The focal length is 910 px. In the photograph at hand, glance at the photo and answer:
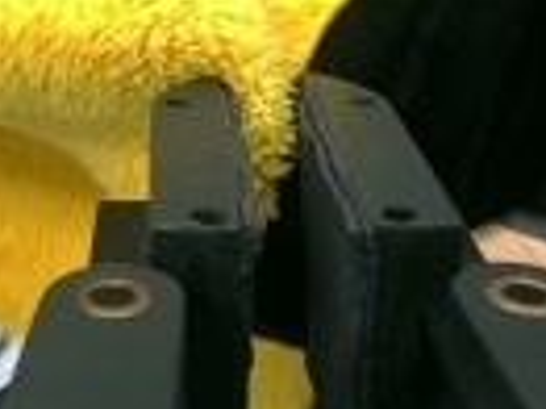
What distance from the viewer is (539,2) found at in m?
0.118

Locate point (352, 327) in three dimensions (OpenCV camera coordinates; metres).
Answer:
(0.006, 0.010, 0.080)

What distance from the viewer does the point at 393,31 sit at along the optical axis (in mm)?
110

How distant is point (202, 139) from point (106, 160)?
0.036 metres

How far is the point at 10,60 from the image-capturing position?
108mm

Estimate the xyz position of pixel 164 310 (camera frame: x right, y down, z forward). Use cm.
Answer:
(-0.8, 0.7, 6.5)

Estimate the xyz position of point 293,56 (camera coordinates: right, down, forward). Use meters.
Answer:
(0.002, -0.018, 0.108)

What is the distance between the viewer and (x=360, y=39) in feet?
0.359

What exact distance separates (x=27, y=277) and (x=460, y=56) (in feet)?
0.239

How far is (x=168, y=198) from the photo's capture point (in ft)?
0.256

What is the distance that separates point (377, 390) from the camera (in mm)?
81

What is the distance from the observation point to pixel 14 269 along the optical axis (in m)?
0.142

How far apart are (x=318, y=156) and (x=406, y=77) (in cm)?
3.0

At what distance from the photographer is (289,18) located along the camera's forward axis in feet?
0.366

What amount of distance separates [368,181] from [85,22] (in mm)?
42

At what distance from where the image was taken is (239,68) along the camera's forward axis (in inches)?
3.94
